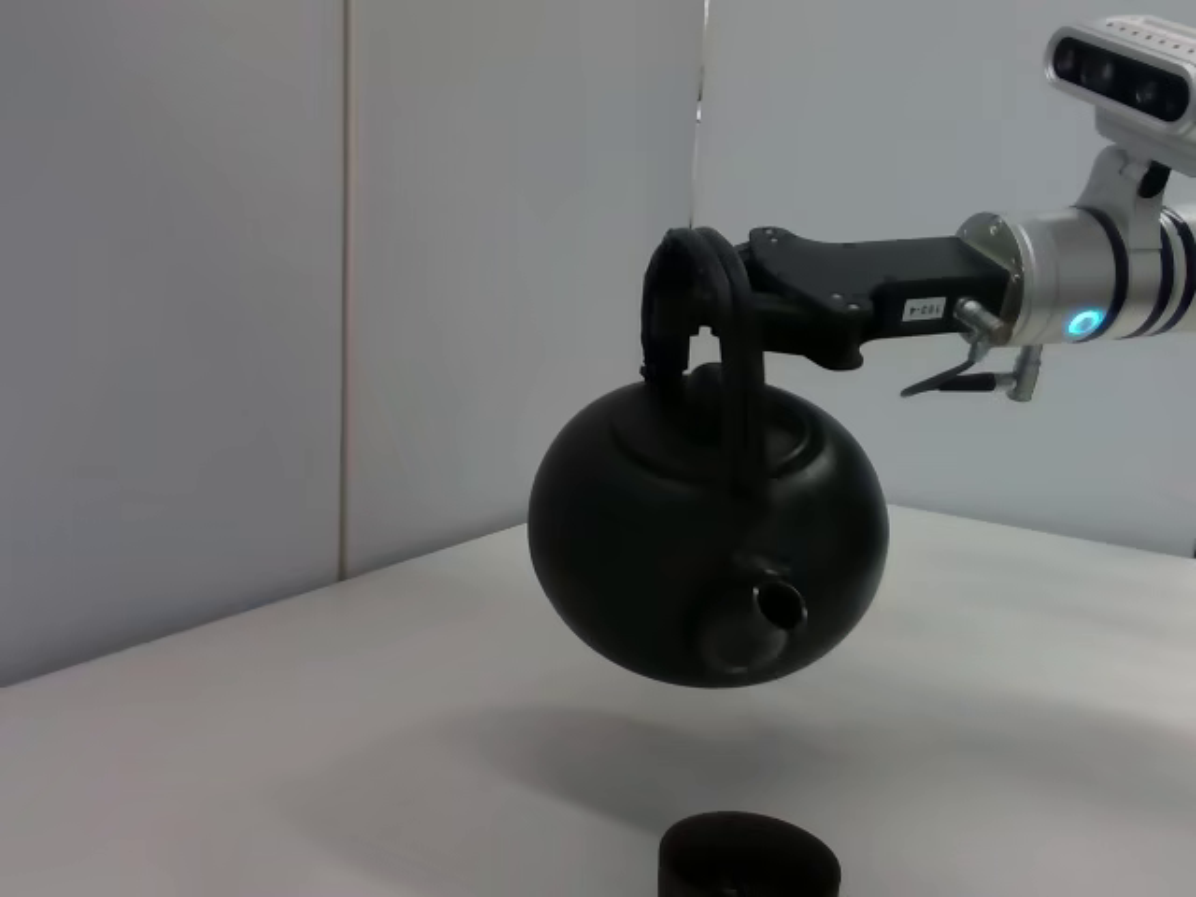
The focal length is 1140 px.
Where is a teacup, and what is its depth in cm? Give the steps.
Pixel: (748, 862)
Edge pixels: (658, 854), (832, 854)
Span in the image = 832 − 658 = 174 px
Real span ≈ 5.1 cm
Distance = focal length × real span ÷ span in the image = 1140 × 5.1 ÷ 174 = 33.4 cm
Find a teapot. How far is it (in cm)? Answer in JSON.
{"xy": [709, 542], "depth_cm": 34.8}
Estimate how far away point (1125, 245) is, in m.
0.410
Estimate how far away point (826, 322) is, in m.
0.384
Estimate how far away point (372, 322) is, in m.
0.633
